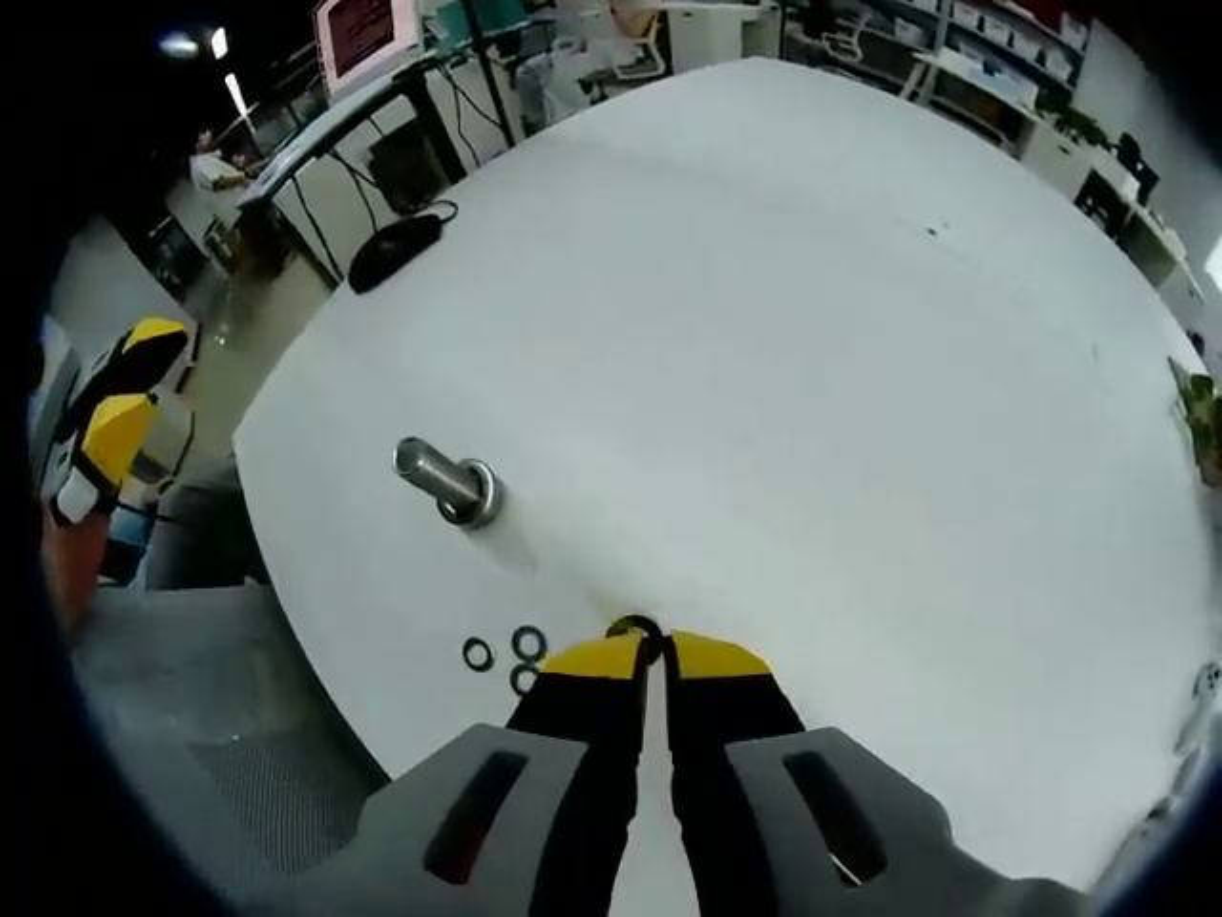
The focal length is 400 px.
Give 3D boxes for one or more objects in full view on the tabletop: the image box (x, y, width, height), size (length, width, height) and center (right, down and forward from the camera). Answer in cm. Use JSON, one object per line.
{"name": "metal bolt", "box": [393, 437, 109, 92], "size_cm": [3.5, 2.9, 6.8], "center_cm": [-7.7, 1.3, 18.7]}

